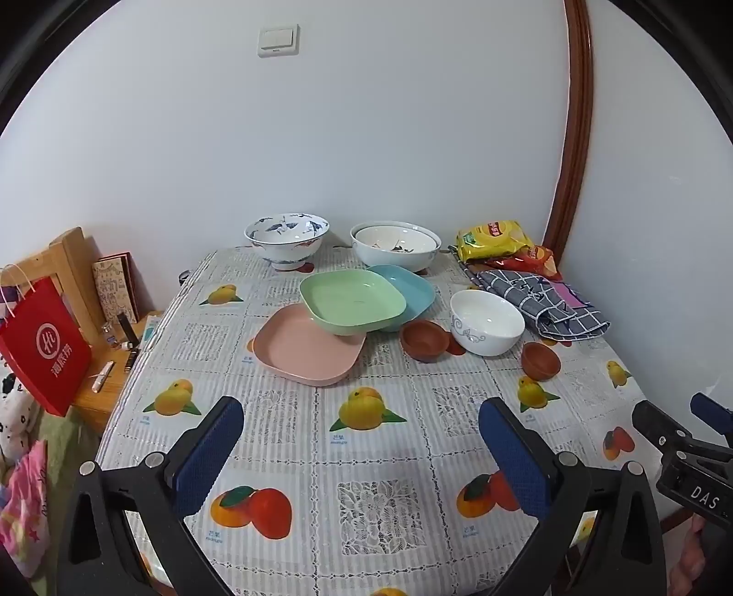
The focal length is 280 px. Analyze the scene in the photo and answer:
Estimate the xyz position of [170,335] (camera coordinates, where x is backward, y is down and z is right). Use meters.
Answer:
(-0.386, 0.027, -0.314)

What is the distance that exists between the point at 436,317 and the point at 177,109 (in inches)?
29.98

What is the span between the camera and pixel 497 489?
237 mm

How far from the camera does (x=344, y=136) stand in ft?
1.78

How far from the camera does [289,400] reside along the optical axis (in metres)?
0.32

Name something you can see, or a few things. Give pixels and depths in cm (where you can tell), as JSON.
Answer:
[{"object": "green plate", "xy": [352, 300], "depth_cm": 43.8}, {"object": "blue-patterned bowl", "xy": [287, 239]}, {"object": "folded checked cloth", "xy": [541, 302]}, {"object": "red paper bag", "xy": [44, 348]}, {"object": "pink plate", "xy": [307, 350], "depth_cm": 38.3}, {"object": "large white bowl", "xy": [396, 245]}]

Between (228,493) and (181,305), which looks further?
(181,305)

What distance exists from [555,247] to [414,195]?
19.09 inches

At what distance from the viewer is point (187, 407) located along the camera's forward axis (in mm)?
289

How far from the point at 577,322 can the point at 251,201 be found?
0.77 meters

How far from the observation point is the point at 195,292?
1.592ft

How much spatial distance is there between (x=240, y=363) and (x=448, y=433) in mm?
282

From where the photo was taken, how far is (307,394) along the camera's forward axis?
33.4 cm

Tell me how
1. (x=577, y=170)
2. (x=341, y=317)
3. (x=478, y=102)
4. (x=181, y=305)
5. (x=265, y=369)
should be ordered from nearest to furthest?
(x=265, y=369) < (x=341, y=317) < (x=181, y=305) < (x=478, y=102) < (x=577, y=170)

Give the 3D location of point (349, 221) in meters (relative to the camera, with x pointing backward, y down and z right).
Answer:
(-0.664, -0.239, -0.030)

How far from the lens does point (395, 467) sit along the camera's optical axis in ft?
0.86

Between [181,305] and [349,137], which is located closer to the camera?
[181,305]

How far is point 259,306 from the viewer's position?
1.516 ft
